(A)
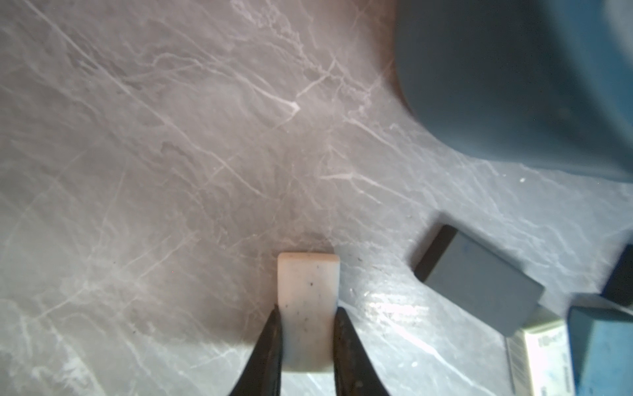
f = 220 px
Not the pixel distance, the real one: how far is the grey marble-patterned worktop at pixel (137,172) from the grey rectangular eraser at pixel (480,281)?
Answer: ~146 mm
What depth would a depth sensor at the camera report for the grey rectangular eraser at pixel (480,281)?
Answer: Its depth is about 88 mm.
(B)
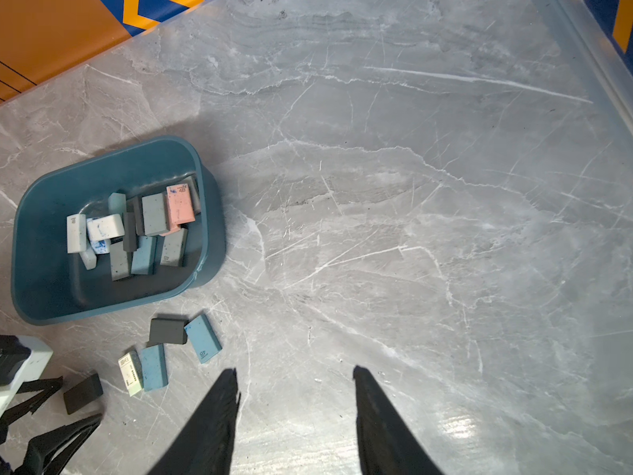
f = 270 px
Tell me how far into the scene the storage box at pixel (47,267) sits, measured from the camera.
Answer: Its depth is about 306 mm.
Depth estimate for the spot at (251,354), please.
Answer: Approximately 295 mm.
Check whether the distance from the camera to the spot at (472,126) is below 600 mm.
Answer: yes
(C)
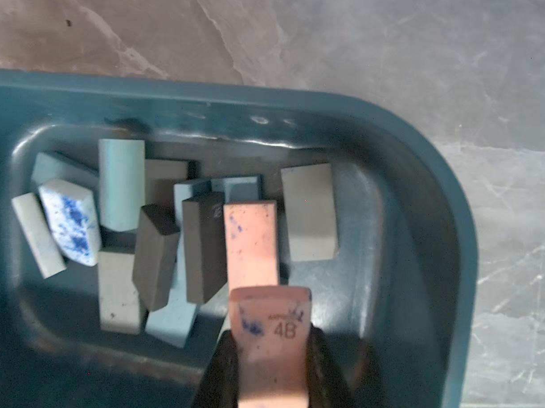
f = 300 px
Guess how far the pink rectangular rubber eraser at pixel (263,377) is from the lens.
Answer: The pink rectangular rubber eraser at pixel (263,377) sits about 90 mm away.
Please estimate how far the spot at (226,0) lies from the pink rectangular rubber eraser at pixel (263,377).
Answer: Looks like 157 mm.
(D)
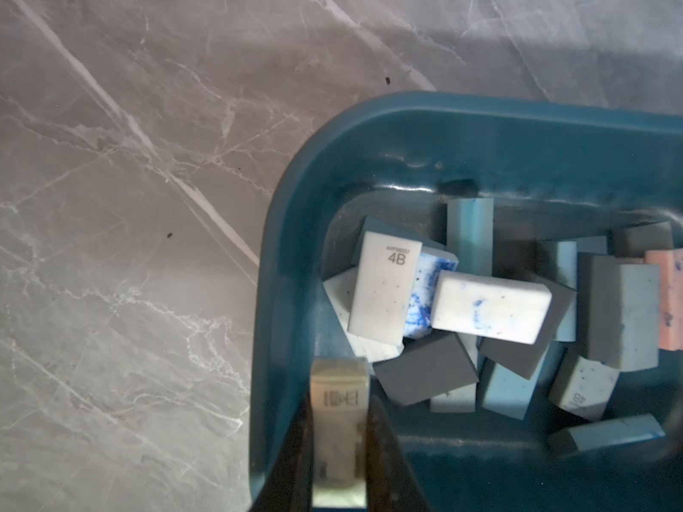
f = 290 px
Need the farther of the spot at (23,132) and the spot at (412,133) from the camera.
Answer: The spot at (23,132), I'd say.
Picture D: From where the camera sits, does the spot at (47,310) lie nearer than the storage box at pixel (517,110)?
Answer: no
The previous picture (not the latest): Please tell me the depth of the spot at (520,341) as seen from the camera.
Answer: I'd estimate 157 mm.
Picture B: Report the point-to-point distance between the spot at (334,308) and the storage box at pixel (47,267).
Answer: Somewhere around 355 mm.
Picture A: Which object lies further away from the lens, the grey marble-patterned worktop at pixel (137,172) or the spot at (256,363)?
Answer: The grey marble-patterned worktop at pixel (137,172) is further.
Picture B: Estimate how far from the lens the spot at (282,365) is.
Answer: I'd say 289 mm.
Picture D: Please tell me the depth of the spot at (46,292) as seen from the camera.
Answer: Maybe 152 mm.
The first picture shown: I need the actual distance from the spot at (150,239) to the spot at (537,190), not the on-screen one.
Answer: Looks like 167 mm.
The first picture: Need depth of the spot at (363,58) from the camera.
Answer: Looks like 88 mm.
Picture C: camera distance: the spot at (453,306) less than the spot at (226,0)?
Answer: yes
